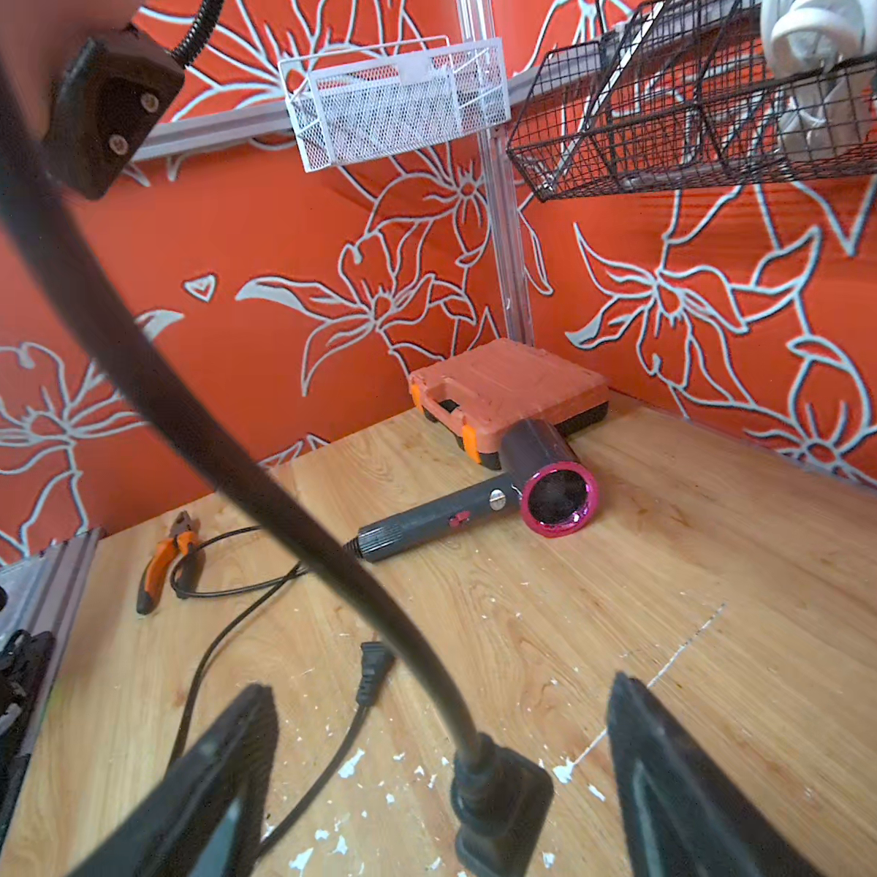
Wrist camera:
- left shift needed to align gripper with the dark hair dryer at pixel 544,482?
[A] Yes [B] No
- B
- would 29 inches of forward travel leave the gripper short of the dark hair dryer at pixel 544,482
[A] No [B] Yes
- A
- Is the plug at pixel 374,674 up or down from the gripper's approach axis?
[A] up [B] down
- B
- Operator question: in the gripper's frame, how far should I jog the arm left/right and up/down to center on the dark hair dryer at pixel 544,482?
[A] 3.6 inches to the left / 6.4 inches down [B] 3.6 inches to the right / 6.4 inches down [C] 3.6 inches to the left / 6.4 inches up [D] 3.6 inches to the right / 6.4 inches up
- B
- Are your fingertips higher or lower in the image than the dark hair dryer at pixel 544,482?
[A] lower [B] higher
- A
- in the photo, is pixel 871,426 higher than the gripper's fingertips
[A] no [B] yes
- B
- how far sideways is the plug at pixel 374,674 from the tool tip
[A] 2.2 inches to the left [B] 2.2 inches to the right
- A
